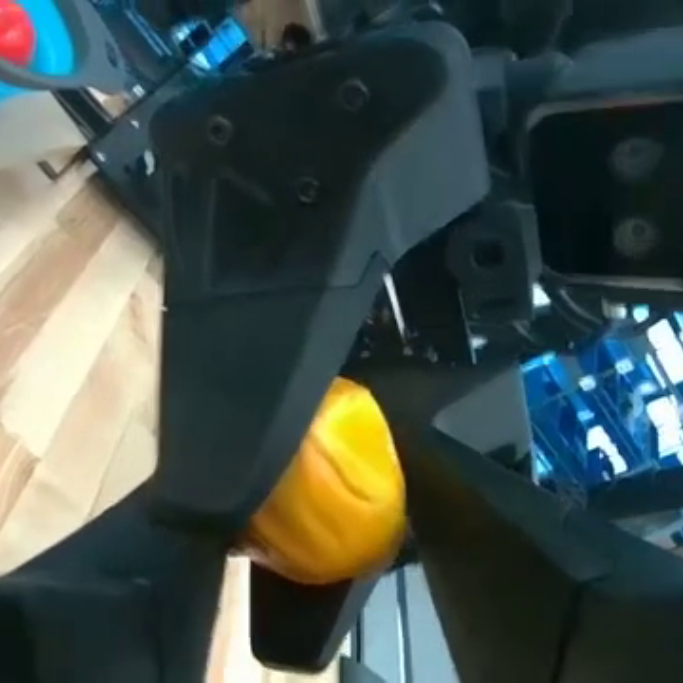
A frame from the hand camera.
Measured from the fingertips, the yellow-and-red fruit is 2cm away.
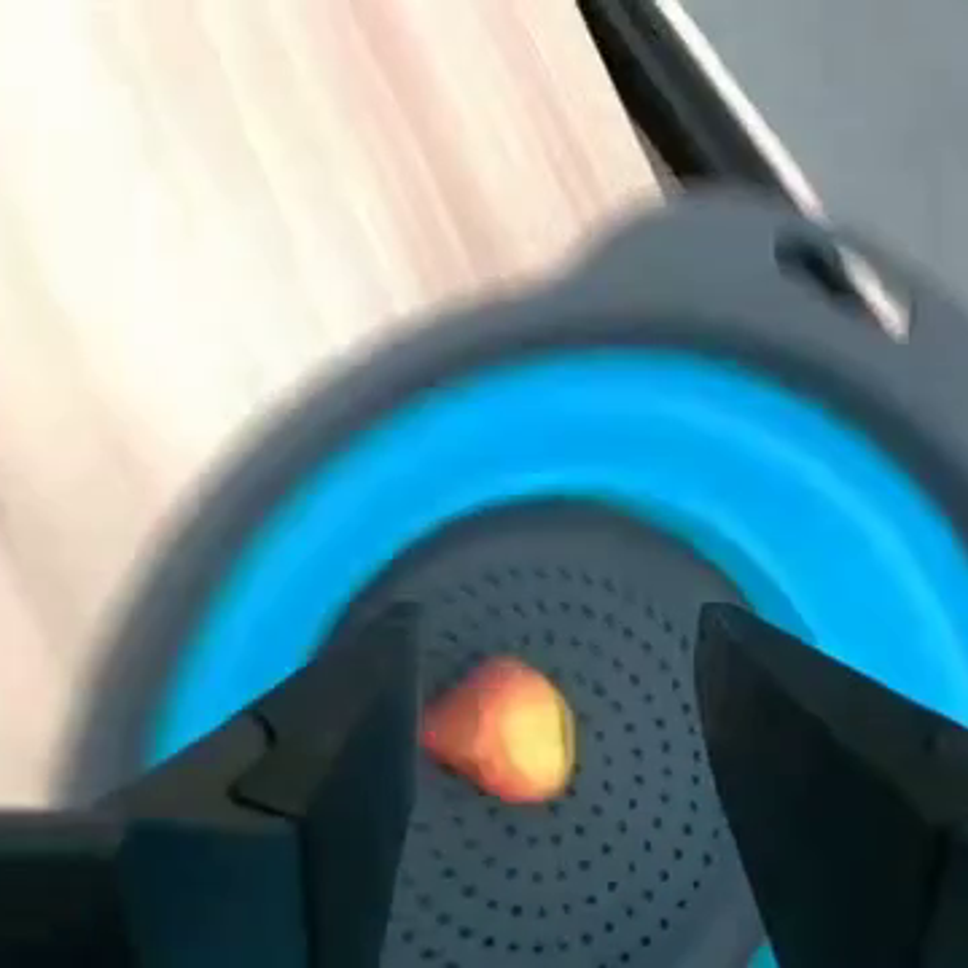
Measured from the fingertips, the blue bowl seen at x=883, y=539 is 12cm away.
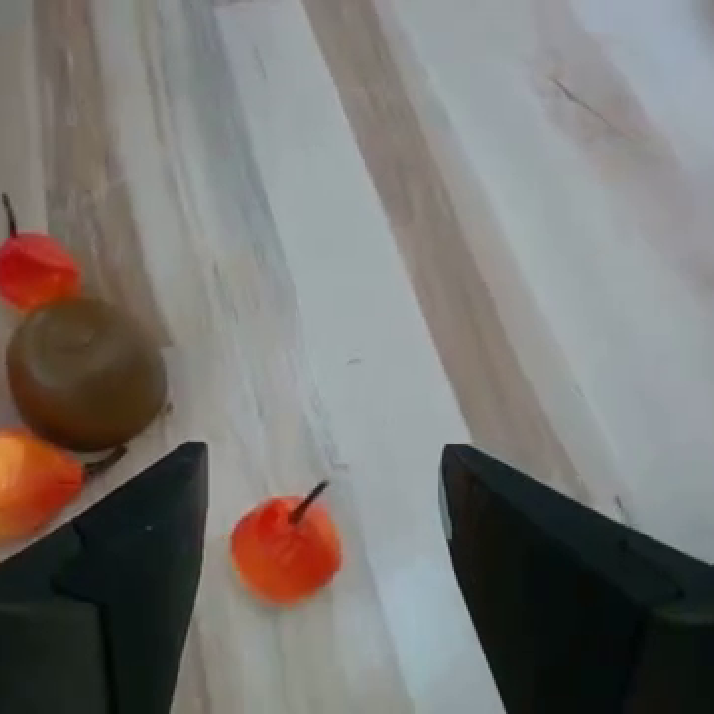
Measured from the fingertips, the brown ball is 11cm away.
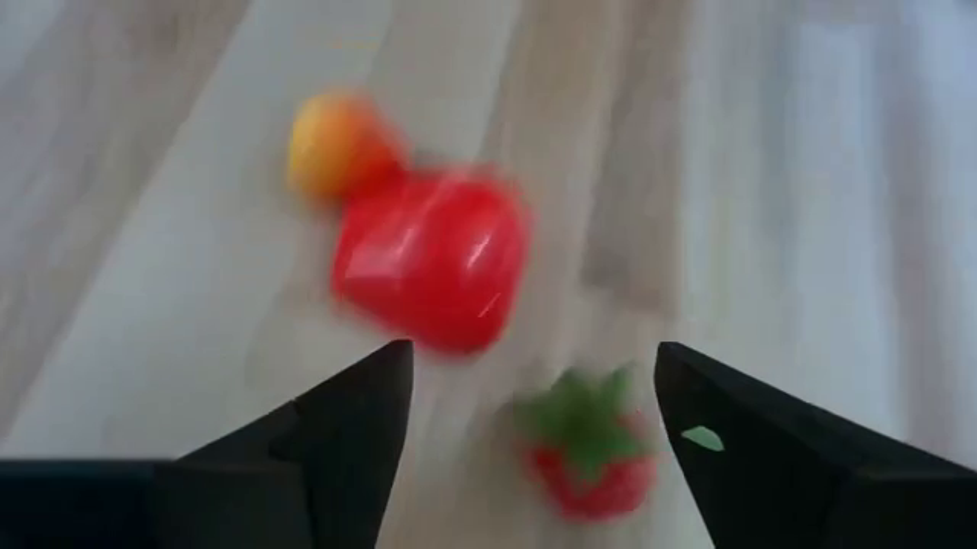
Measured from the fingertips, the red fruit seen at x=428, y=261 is 4cm away.
